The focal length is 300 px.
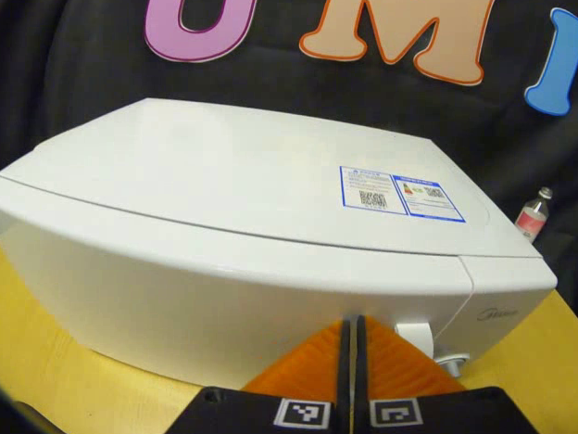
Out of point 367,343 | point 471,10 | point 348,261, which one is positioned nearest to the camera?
point 367,343

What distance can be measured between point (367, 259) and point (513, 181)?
24.44 inches

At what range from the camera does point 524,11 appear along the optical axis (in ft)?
0.99

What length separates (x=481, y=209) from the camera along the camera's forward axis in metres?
0.19

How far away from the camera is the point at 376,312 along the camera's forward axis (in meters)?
0.13

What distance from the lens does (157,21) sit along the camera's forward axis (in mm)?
449

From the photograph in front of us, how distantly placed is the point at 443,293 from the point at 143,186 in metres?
0.17

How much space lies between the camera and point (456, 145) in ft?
1.71

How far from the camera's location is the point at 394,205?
178 millimetres

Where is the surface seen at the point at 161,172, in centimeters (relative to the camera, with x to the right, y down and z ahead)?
(-8.3, -3.0, 17.7)

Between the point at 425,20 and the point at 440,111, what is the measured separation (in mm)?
207

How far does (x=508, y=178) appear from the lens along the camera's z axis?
1.739 feet

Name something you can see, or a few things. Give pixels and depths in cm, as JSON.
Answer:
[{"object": "microwave oven", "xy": [240, 243], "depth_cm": 13.5}]

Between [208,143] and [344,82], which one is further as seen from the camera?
[344,82]

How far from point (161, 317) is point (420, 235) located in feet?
0.52

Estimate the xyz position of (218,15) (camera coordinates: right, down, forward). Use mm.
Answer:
(-162, -423, 432)

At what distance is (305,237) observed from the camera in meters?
0.14

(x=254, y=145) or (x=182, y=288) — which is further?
(x=254, y=145)
